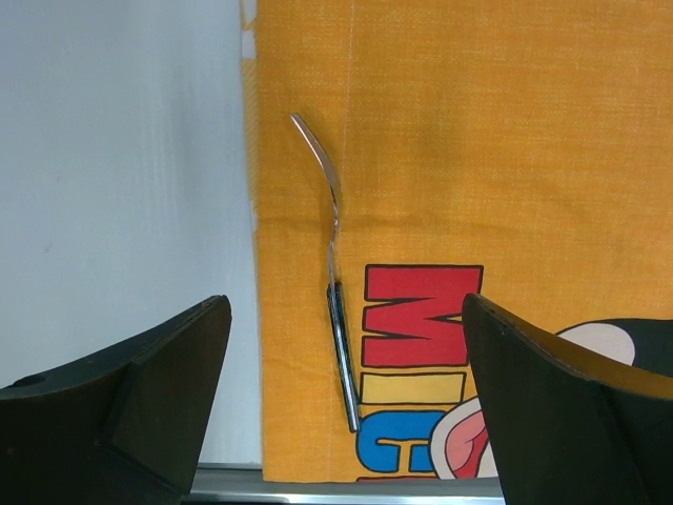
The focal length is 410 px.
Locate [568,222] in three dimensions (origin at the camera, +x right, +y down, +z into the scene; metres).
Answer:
(0.137, -0.019, 0.247)

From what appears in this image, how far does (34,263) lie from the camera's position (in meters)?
0.237

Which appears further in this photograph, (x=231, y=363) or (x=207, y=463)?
(x=207, y=463)

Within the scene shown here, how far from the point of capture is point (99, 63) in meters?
0.203

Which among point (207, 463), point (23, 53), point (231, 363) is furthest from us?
point (207, 463)

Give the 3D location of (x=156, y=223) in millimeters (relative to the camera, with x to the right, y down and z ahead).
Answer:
(-106, -17, 233)

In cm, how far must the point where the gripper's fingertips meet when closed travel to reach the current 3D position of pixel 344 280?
10.2

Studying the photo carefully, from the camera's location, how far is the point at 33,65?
20.2 centimetres

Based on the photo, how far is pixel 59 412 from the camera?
6.2cm

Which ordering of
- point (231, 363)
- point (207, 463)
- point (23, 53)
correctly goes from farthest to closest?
point (207, 463) → point (231, 363) → point (23, 53)

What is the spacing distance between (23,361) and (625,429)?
318 mm

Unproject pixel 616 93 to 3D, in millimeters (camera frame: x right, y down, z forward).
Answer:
(150, -87, 222)

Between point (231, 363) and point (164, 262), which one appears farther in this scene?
point (231, 363)

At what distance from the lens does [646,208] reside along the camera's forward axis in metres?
0.247

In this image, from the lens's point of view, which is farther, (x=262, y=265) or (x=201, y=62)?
(x=262, y=265)

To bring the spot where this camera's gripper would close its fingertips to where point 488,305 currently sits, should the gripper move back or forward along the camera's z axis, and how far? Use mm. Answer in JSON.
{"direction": "back", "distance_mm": 20}

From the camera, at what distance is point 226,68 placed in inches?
8.18

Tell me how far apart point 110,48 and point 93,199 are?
0.079 metres

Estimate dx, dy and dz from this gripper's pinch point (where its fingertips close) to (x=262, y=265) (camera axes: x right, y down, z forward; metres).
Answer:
(-0.048, -0.012, 0.095)

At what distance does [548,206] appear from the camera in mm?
243

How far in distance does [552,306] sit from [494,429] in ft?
0.583

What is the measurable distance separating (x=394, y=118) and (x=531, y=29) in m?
0.082

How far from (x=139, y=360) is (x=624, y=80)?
0.865 feet

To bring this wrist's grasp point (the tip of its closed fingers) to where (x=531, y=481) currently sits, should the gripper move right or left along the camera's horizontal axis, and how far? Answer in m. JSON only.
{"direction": "right", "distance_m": 0.043}

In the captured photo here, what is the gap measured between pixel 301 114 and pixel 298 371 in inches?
6.40

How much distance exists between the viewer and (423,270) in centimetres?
25.3

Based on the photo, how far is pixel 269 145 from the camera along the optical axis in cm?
22.1
